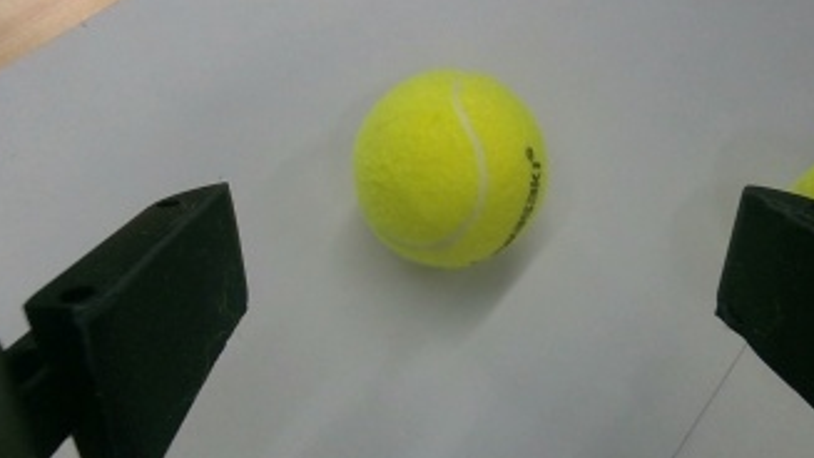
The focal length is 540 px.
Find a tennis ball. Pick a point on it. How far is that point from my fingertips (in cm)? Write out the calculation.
Where the fingertips would meet: at (471, 233), depth ≈ 10.8 cm
Tennis ball: at (449, 160), depth ≈ 15.6 cm
Forward = object depth - fingertip depth = 15.6 - 10.8 = 4.8 cm
Right of the fingertips ≈ -0.4 cm
Down from the fingertips ≈ -2.3 cm
Distance = √(forward² + right² + down²) = √(4.8² + (-0.4)² + (-2.3)²) = 5.3 cm
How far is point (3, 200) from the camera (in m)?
0.203
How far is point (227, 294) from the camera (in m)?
0.091
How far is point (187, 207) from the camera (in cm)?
8.3
